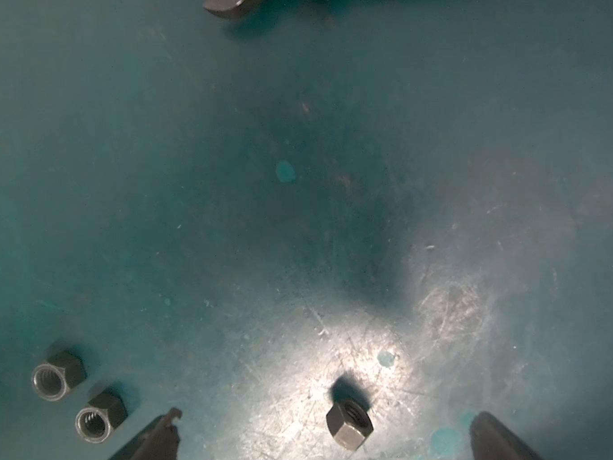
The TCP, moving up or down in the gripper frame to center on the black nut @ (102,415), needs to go 5.7 cm down.
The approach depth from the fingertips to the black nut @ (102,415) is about 5.1 cm.
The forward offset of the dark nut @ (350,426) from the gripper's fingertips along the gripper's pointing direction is 3.3 cm.
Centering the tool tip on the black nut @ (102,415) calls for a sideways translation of 11.9 cm left.
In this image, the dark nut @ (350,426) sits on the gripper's right.
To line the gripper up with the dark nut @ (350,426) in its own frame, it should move 1.4 cm right and 4.3 cm down.
